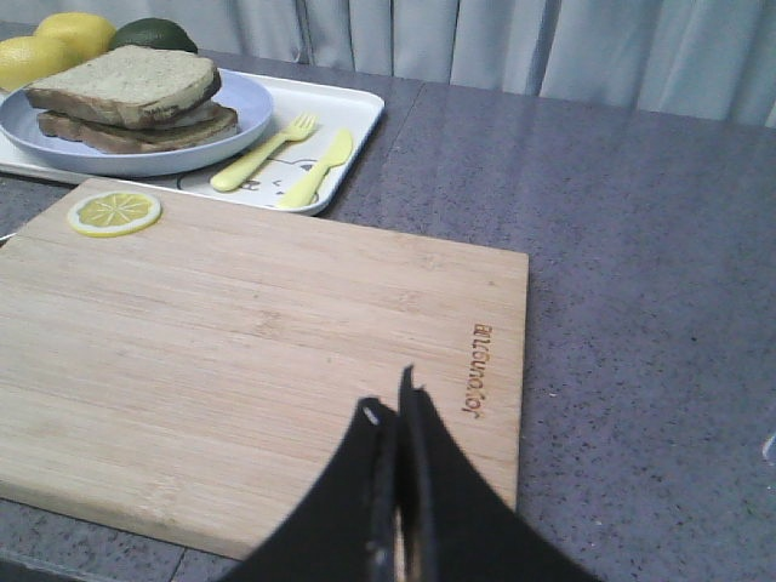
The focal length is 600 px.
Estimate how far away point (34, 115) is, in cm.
52.4
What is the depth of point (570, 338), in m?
0.368
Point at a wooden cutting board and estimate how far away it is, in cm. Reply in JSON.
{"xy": [189, 358], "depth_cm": 31.1}
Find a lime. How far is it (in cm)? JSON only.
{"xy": [158, 33], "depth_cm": 61.0}
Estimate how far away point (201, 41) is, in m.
0.778
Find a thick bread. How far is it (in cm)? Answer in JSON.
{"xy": [133, 87], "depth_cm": 48.1}
